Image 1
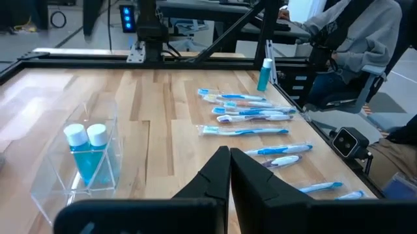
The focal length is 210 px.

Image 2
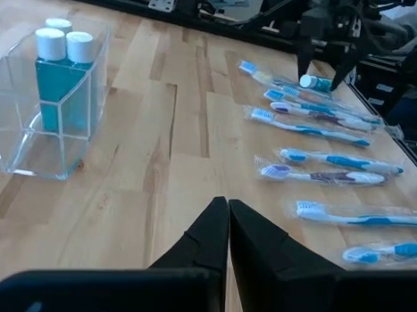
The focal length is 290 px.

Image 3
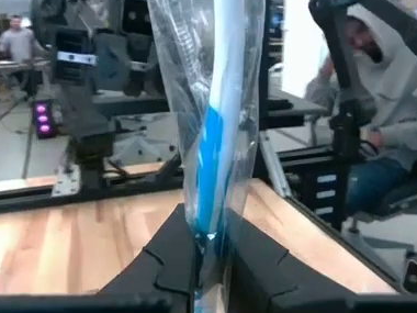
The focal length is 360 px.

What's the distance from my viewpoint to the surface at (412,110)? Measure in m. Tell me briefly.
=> About 1.449 m from the camera.
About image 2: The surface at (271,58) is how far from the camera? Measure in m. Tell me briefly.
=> Somewhere near 0.637 m.
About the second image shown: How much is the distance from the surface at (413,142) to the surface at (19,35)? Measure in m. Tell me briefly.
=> About 1.597 m.
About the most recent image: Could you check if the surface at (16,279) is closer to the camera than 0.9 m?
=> yep
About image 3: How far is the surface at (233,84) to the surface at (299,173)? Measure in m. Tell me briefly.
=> About 0.773 m apart.
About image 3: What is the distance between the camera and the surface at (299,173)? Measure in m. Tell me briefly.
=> Depth: 0.835 m.
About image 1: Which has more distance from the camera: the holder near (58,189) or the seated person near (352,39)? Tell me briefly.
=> I think the seated person.
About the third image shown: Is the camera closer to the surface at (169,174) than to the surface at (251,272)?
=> nope
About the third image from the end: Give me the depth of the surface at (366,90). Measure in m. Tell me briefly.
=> Approximately 1.370 m.
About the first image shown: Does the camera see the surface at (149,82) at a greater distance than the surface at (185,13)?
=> nope
